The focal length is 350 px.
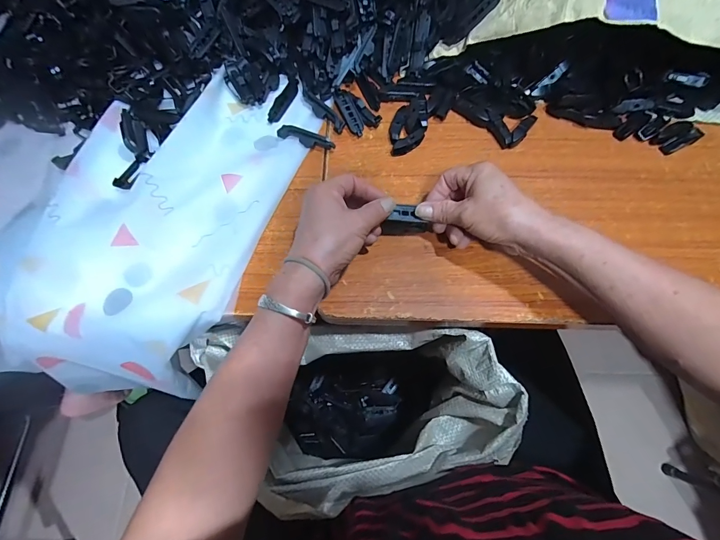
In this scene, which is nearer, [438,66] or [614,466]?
[438,66]

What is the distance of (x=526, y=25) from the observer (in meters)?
0.405

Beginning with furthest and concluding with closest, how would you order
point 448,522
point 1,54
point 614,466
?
1. point 614,466
2. point 1,54
3. point 448,522

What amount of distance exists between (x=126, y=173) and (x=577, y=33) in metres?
0.558

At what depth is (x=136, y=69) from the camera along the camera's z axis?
0.457 m

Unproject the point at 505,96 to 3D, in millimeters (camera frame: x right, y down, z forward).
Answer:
(190, -227, 462)

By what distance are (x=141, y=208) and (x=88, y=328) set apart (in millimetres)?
140

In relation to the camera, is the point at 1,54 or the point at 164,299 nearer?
the point at 164,299

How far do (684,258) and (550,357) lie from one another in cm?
20.5

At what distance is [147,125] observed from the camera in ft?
1.490

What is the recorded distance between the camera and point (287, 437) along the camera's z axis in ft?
1.778

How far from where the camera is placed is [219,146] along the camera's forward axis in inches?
17.50

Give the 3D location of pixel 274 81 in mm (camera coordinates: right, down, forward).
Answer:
(-116, -255, 478)

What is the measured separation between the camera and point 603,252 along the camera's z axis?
0.285m

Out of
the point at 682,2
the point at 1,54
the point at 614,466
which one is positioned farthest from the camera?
the point at 614,466

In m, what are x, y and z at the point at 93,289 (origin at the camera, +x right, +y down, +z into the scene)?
(-0.289, 0.022, 0.384)

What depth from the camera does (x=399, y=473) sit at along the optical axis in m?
0.407

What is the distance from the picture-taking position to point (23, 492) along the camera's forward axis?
849mm

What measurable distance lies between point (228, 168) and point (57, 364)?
30.6 centimetres

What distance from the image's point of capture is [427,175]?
438mm

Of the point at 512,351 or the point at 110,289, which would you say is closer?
the point at 110,289

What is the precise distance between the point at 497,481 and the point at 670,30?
0.488 metres

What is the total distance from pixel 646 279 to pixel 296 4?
19.29 inches
